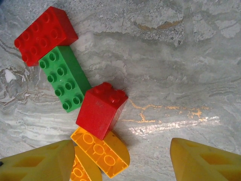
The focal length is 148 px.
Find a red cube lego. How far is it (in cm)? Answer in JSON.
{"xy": [101, 110], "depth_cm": 12.8}
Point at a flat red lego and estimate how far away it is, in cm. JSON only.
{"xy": [45, 34], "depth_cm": 14.2}
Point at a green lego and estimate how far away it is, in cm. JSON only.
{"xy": [64, 79], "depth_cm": 14.9}
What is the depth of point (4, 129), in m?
0.244
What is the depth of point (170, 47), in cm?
12.4
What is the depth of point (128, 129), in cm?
16.0
